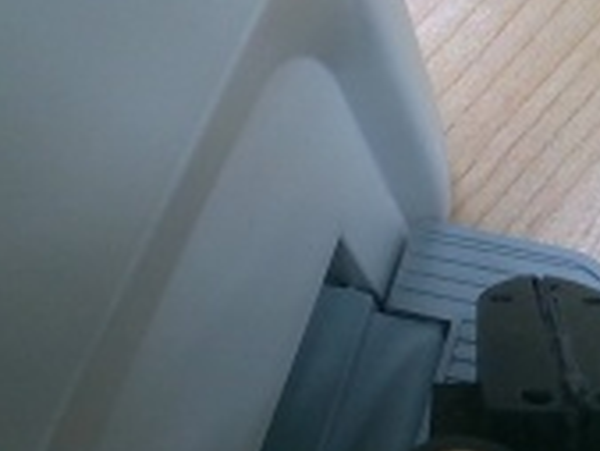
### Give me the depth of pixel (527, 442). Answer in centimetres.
7.1 centimetres

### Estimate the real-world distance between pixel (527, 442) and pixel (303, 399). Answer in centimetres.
3.2 centimetres

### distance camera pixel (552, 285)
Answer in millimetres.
96 millimetres

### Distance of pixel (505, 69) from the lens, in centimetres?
15.4 centimetres

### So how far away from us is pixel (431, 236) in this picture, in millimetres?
117 millimetres

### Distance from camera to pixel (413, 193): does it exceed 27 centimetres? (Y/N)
N

